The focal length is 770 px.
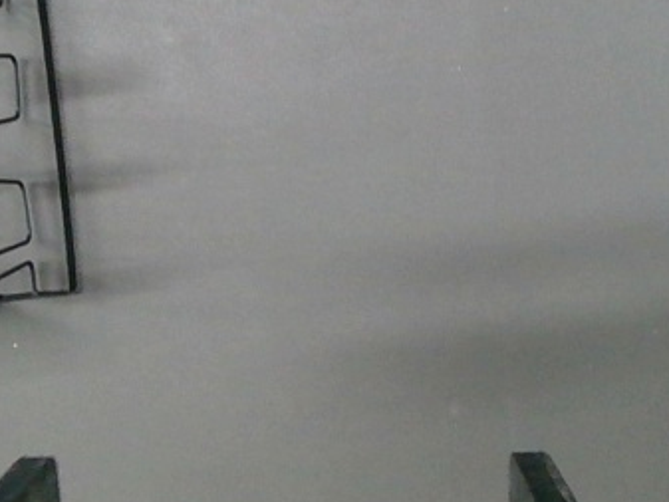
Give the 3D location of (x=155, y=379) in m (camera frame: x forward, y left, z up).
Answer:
(0.573, 0.132, -0.095)

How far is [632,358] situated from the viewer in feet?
1.855

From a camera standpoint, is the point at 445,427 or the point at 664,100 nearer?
the point at 664,100

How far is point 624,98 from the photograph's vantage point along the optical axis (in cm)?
52.8

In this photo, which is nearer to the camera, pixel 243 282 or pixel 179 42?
pixel 179 42

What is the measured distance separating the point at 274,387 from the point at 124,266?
0.463 feet

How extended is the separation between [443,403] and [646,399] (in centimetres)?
15.0

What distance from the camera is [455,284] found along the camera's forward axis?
1.824ft

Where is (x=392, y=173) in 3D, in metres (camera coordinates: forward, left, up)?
(0.540, -0.040, 0.055)

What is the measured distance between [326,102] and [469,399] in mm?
241

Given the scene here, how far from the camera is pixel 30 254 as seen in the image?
556 mm

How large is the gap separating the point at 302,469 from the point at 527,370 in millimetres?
183

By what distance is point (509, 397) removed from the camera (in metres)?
0.572

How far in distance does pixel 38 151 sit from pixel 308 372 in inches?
9.83

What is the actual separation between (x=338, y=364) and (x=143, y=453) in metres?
0.163

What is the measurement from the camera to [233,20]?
52.0 cm

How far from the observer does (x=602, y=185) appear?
540 mm

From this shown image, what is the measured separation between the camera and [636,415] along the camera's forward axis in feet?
1.883

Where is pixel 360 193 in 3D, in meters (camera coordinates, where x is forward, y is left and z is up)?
(0.543, -0.018, 0.041)

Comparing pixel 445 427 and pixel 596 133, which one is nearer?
pixel 596 133

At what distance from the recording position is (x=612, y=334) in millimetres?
562
